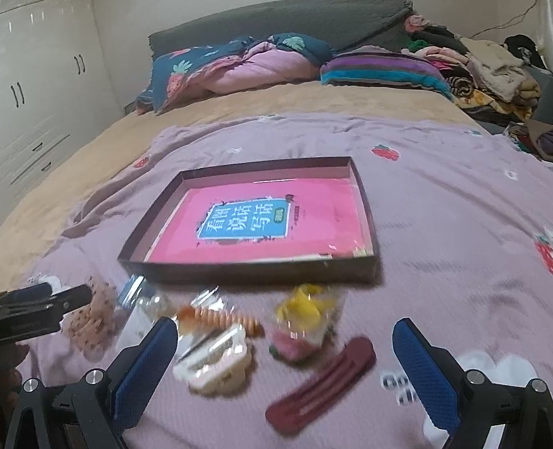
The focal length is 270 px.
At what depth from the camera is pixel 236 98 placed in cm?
111.6

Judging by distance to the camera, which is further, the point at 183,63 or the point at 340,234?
the point at 183,63

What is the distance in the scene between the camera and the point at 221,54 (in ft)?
3.779

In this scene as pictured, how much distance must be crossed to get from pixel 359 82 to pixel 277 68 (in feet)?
1.379

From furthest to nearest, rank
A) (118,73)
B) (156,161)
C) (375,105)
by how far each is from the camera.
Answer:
(118,73) → (375,105) → (156,161)

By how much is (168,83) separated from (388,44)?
1.546m

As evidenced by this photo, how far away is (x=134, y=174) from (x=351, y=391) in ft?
1.959

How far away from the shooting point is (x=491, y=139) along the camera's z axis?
1.659 ft

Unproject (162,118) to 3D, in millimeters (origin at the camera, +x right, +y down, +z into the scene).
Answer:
(-557, -526, 1137)

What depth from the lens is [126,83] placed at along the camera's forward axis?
2.202m

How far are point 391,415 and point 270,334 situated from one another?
13.3 cm

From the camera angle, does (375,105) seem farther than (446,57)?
No

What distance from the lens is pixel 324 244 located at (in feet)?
1.017

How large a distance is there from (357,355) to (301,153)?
0.403 m

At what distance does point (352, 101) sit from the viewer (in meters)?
0.822

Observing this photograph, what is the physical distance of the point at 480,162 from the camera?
16.25 inches

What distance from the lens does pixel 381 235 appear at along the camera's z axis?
307 millimetres

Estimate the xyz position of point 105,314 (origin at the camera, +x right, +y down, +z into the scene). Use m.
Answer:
(-0.196, 0.097, 0.242)

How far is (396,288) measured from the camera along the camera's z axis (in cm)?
24.4

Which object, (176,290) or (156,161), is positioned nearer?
(176,290)

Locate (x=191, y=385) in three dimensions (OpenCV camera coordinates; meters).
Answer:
(-0.079, 0.144, 0.199)

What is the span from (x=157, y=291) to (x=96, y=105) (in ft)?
9.230

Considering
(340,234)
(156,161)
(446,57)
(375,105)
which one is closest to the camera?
(340,234)
